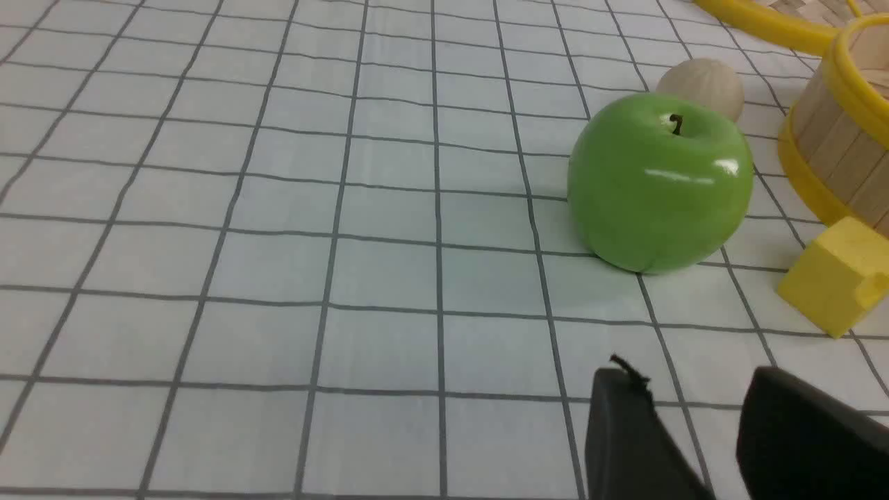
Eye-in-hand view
Planning a pinch grasp on the apple: how wide is it (m)? -> That'd be about 0.077 m.
